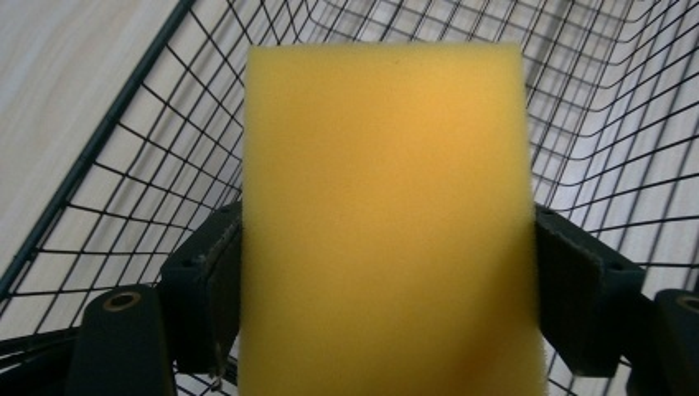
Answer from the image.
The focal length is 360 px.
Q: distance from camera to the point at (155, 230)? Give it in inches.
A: 6 in.
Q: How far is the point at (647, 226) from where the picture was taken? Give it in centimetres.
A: 16 cm.
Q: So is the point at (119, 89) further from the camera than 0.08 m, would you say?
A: Yep.
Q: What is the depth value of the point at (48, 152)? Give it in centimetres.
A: 17 cm.
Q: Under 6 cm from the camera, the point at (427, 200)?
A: Nope.
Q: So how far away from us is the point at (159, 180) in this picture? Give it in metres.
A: 0.17 m.
